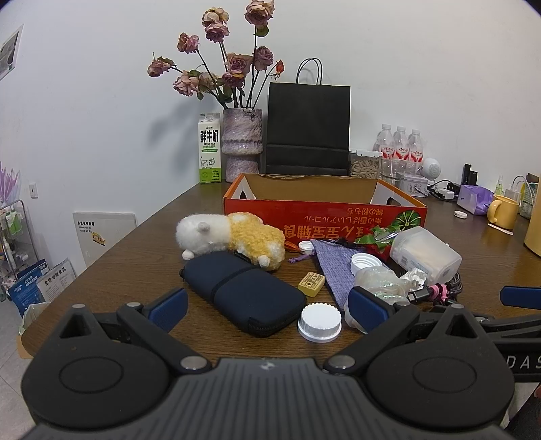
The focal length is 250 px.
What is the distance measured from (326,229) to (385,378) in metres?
0.330

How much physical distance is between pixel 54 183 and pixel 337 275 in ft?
4.618

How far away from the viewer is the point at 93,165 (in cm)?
91.6

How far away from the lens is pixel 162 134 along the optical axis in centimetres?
85.8

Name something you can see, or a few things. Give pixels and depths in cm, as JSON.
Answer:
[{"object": "white ribbed cap", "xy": [320, 322], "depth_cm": 21.0}, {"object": "navy zip case", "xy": [247, 291], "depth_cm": 23.3}, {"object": "small yellow block", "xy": [311, 280], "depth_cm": 27.7}, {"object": "frosted plastic container", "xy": [424, 254], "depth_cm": 26.8}, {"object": "white-and-yellow plush toy", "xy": [233, 237], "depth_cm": 30.5}, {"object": "milk carton", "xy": [210, 149], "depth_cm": 77.1}]

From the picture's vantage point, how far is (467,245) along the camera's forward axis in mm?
382

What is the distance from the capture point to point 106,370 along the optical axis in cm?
4.7

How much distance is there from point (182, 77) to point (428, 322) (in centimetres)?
72.9

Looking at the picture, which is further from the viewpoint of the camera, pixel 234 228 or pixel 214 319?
pixel 234 228

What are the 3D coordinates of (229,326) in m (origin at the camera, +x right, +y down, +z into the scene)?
(-0.037, 0.094, 0.224)

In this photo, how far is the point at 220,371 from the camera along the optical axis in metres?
0.055

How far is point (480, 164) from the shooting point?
77.8 centimetres

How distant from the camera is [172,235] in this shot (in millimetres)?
412

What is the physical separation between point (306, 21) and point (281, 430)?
99.7cm

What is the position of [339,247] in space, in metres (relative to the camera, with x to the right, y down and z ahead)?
(0.100, 0.029, 0.346)

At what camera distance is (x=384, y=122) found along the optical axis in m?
0.779

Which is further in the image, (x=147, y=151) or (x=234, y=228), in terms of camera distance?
(x=147, y=151)

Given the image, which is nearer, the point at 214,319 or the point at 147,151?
the point at 214,319
